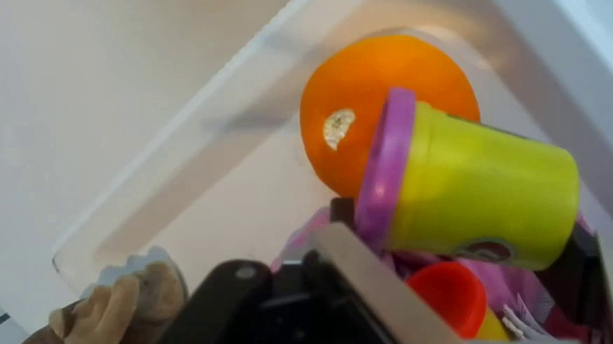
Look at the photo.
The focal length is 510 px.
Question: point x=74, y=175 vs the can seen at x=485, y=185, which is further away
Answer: point x=74, y=175

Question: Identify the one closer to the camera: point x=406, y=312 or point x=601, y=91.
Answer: Point x=406, y=312, it seems.

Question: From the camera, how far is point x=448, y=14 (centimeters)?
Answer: Approximately 21.7 cm.

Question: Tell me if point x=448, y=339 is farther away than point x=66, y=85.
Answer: no

